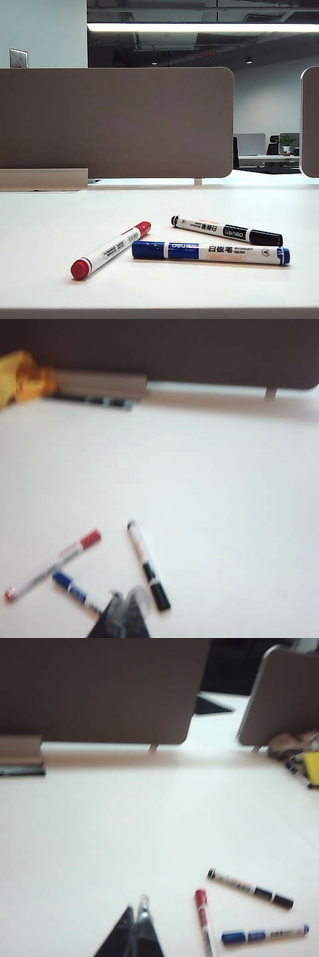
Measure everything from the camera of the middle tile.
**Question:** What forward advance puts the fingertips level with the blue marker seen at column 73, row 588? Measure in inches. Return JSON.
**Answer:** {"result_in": 7.2}

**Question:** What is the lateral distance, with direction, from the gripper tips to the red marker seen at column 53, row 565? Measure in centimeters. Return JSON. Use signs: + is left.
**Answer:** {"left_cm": 13.1}

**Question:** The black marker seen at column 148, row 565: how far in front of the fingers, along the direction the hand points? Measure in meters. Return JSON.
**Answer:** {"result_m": 0.209}

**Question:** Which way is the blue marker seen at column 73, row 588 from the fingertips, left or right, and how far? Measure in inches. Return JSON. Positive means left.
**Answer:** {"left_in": 3.7}

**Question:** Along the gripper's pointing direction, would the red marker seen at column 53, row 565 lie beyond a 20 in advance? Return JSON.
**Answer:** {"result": false}

